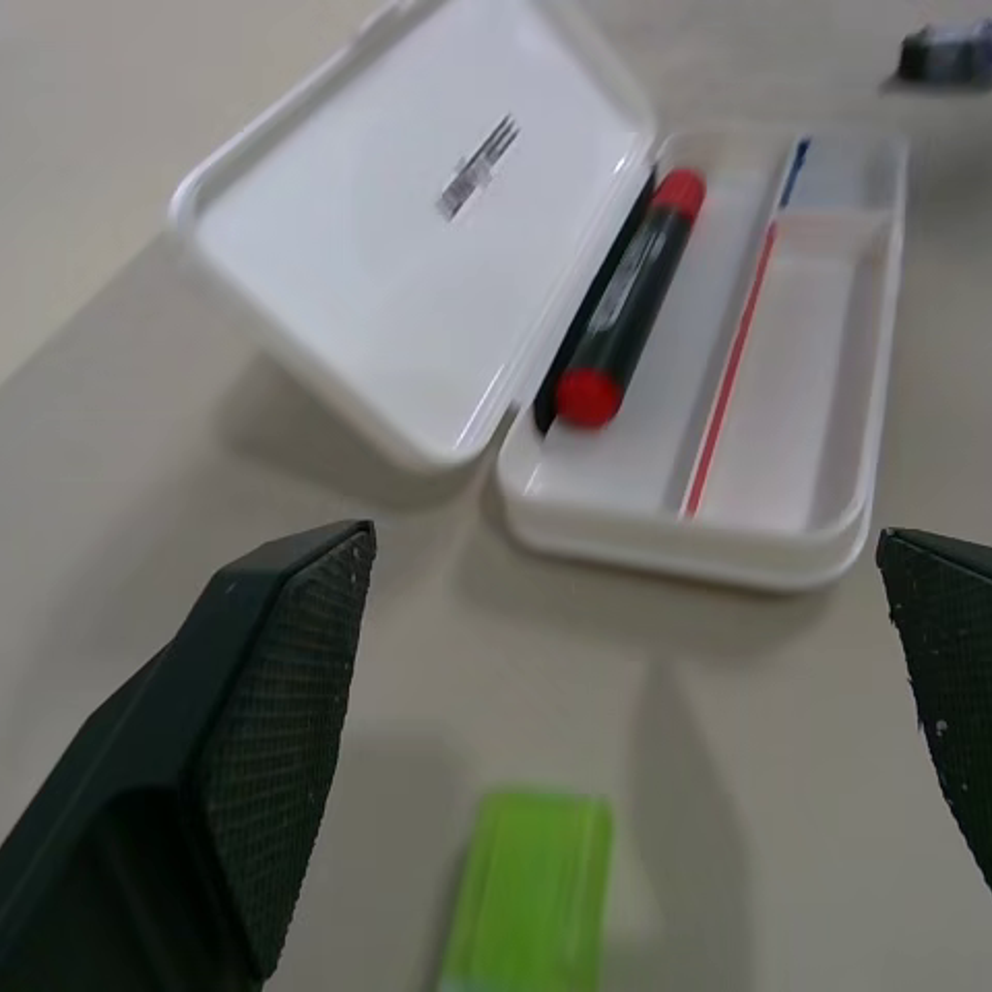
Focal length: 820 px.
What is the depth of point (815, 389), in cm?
22.7
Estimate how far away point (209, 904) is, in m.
0.06
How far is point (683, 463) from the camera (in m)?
0.22
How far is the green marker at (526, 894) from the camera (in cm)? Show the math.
Real span ≈ 2.6 cm
Opposite edges: (457, 888), (607, 901)
Span in the image = √((607 − 457)² + (901 − 888)²) = 151 px
Depth = focal length × real span ÷ span in the image = 820 × 2.6 ÷ 151 = 14.1 cm
